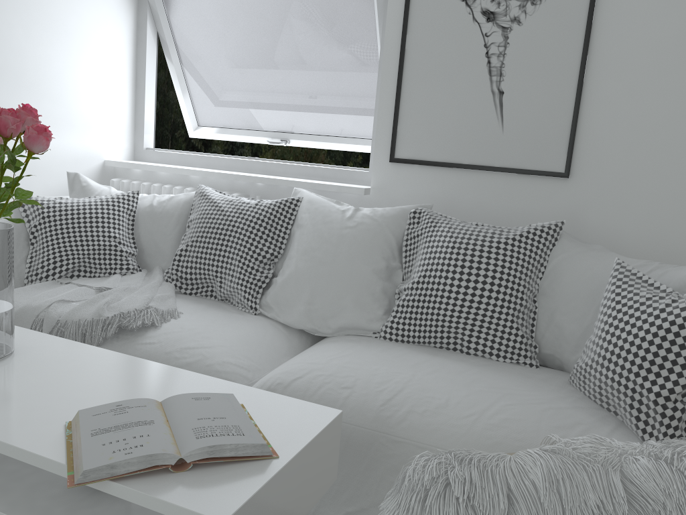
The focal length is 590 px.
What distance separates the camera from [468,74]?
235 cm

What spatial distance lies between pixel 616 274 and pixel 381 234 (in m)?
0.79

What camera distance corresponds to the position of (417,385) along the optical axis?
1.62 metres

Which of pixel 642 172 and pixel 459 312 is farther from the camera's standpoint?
pixel 642 172

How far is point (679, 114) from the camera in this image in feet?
6.90

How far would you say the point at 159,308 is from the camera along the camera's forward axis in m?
2.04

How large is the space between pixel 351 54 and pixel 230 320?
1.50m

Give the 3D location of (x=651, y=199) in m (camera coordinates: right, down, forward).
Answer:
(1.13, -0.21, 2.17)

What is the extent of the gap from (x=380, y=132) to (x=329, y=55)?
2.04ft

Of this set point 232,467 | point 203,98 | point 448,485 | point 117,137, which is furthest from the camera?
point 203,98

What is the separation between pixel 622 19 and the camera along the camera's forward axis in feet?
7.00

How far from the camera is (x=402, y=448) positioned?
150 centimetres

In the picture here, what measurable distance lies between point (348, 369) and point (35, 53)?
202cm

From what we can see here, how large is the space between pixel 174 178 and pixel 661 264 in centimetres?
220

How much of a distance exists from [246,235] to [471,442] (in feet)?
3.87

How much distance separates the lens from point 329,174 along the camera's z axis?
9.17ft

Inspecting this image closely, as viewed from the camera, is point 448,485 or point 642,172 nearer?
point 448,485

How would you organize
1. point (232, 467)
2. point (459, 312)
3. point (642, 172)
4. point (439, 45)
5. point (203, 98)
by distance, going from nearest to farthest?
point (232, 467), point (459, 312), point (642, 172), point (439, 45), point (203, 98)

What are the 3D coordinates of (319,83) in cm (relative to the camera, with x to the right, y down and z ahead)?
(-12, -88, 301)

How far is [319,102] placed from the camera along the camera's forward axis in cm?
308

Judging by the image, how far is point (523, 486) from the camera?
0.74 m

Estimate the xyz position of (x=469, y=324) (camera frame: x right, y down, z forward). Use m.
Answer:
(0.39, 0.21, 1.85)

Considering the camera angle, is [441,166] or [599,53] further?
[441,166]
